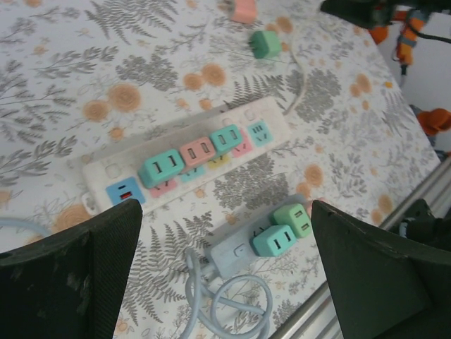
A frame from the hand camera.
How far should you strafe to line up with the white power strip at (x=111, y=178)? Answer: Left: 0.128 meters.
How far back from the lens is the white power strip at (x=111, y=178)? Answer: 0.310 meters.
Please report the distance between the lens and the teal plug at (x=276, y=239). Answer: 0.331 meters.
